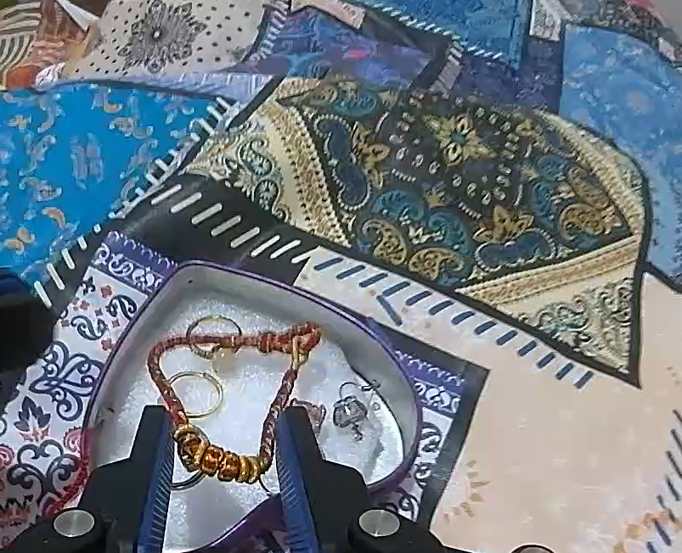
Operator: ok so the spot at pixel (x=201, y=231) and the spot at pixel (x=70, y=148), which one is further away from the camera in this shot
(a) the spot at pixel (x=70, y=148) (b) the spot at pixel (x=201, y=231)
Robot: a
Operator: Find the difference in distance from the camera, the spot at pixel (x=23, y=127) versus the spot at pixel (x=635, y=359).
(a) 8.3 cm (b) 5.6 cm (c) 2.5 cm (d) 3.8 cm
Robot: b
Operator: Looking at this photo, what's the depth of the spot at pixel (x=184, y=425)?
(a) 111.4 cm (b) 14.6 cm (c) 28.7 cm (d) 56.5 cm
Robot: b
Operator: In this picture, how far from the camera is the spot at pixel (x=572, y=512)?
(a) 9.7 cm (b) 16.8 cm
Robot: b
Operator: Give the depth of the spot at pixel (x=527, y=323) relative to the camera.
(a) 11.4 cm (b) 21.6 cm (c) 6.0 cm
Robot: b
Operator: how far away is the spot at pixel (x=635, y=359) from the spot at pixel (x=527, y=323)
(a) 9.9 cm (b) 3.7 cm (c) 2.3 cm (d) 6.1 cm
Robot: d
